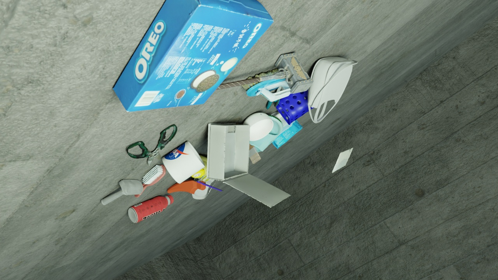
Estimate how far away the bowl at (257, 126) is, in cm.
119.7
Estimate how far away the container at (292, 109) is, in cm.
122.8
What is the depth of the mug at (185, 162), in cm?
106.2
